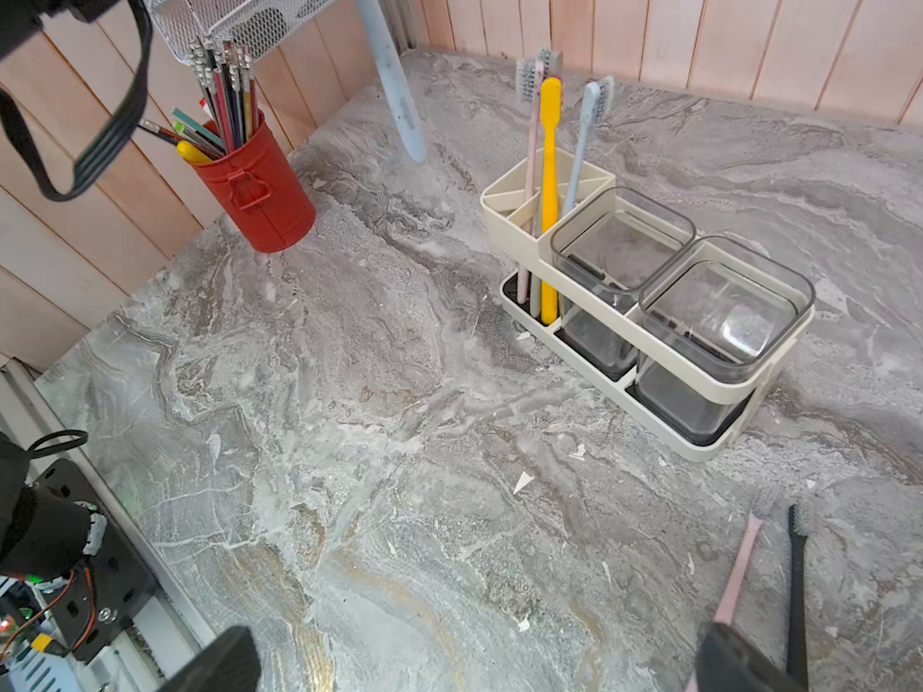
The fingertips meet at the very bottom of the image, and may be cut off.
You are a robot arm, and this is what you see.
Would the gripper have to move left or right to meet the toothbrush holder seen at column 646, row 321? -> right
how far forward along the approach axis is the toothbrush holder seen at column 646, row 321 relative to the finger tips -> 21.8 cm
